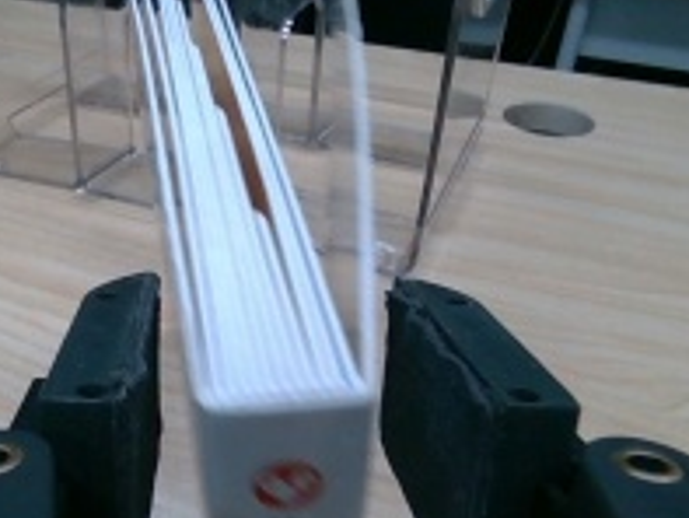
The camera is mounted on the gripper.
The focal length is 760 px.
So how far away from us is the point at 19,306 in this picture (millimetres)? 279 millimetres.
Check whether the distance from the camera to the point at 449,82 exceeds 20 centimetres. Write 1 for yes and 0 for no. 1
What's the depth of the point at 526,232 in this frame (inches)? 13.9 inches.
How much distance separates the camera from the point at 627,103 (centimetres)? 49.1 centimetres.
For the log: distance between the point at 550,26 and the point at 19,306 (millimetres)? 1790 millimetres.
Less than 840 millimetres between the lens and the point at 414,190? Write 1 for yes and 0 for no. 1
